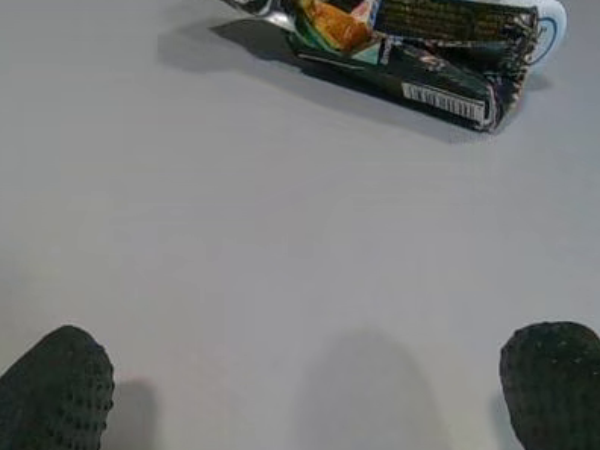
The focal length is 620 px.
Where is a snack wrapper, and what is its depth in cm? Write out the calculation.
Pixel: (447, 56)
Opposite edges: (230, 5), (527, 74)
Size in the image = sqrt((527 - 230)**2 + (74 - 5)**2) = 305 px
True size ~ 11.5 cm
Depth = focal length * true size / size in the image = 620 * 11.5 / 305 = 23.4 cm
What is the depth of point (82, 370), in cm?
8.5
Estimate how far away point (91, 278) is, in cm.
16.3
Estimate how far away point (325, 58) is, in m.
0.242
